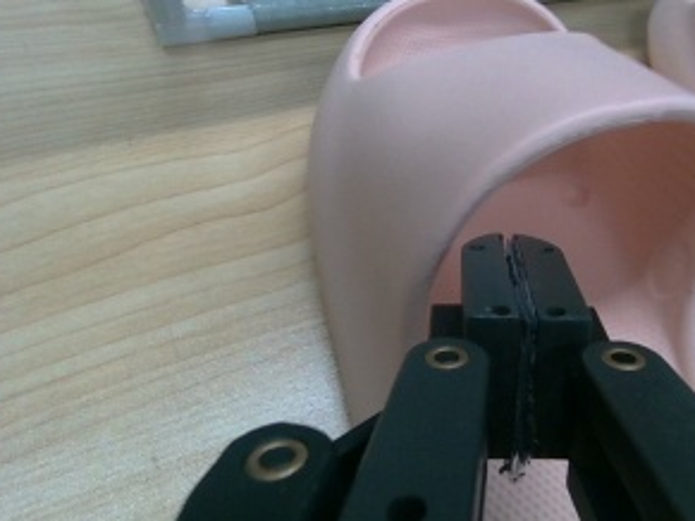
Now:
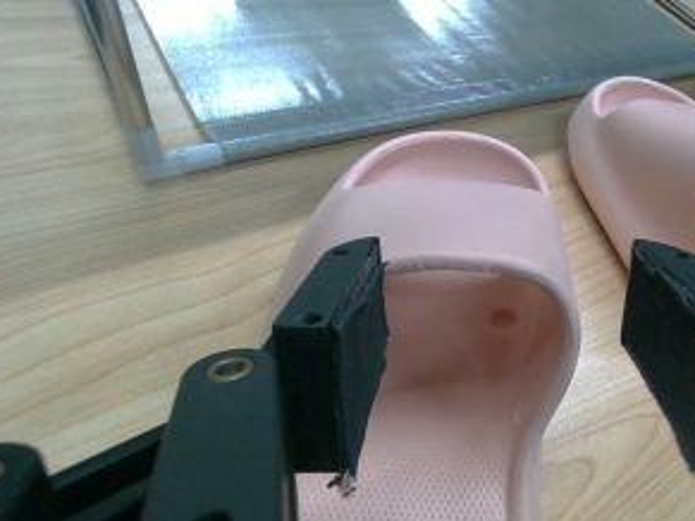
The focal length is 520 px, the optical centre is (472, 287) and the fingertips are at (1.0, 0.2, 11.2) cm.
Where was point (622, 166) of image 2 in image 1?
out of view
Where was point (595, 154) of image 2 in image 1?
[686, 52]
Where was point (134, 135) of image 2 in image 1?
out of view
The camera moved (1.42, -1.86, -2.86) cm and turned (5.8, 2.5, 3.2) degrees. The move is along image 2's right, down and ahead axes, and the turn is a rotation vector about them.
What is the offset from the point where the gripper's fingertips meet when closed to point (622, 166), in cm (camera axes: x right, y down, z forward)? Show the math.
In image 1: out of view, so can't triangulate
Depth by eye ≈ 25.9 cm
Right of the camera = (x - centre x) * depth / focal length = (622 - 472) * 25.9 / 520 = 7.5 cm
Down from the camera = (y - centre y) * depth / focal length = (166 - 287) * 25.9 / 520 = -6.0 cm
Offset = (right, down, depth) - fingertips = (7.5, -6.0, 25.9) - (1.0, 0.2, 11.2) = (6.5, -6.2, 14.7) cm
Would the fingertips close on that exact spot? no
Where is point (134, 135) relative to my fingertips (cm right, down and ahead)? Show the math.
In image 1: out of view, so can't triangulate
Depth by eye ≈ 20.7 cm
Right of the camera ≈ -13.6 cm
Down from the camera ≈ -6.1 cm
Offset = (right, down, depth) - fingertips = (-13.6, -6.1, 20.7) - (1.0, 0.2, 11.2) = (-14.6, -6.3, 9.5) cm
Would the fingertips close on that exact spot? no
